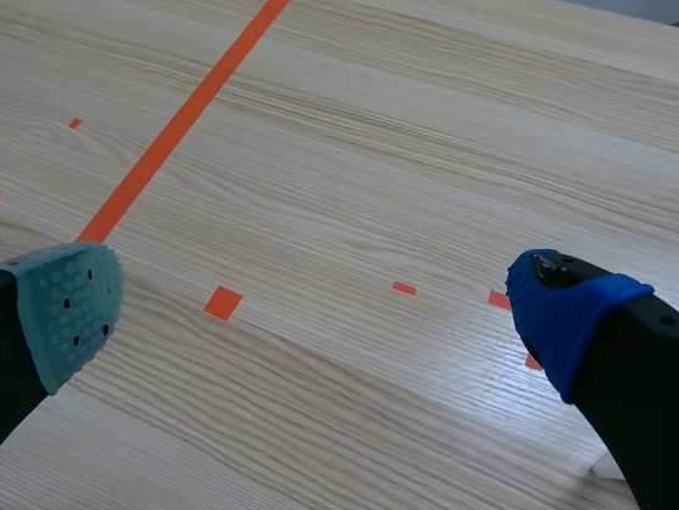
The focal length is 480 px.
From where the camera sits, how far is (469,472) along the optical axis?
0.262m

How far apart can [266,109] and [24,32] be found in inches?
10.30

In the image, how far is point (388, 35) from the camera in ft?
1.399

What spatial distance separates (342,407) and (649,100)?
349 mm

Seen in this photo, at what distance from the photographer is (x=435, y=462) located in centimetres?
26.6

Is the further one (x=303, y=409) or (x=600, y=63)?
(x=600, y=63)

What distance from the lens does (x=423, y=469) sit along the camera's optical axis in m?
0.265

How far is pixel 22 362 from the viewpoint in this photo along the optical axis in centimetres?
8.5

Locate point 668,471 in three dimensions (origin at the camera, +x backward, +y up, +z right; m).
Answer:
(-0.069, -0.033, 0.050)

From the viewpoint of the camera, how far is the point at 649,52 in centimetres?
40.0

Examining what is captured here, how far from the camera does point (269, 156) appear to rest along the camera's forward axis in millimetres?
370

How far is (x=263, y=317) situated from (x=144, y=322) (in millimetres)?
78

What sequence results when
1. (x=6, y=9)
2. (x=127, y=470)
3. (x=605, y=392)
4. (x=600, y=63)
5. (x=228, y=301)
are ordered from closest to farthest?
(x=605, y=392) → (x=127, y=470) → (x=228, y=301) → (x=600, y=63) → (x=6, y=9)

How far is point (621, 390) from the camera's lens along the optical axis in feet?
0.258

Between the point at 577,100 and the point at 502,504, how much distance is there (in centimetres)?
31.2

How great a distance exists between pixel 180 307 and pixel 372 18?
12.35 inches

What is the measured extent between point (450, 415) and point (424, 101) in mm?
248

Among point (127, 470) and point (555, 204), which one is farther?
point (555, 204)

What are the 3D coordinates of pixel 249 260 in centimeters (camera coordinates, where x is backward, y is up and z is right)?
(-32.9, -0.4, -6.2)

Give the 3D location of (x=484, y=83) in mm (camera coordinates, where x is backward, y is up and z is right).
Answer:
(-394, 146, 123)

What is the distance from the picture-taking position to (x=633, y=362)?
0.247ft

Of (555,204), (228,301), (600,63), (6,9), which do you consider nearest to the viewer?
(228,301)

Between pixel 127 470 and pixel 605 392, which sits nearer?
pixel 605 392
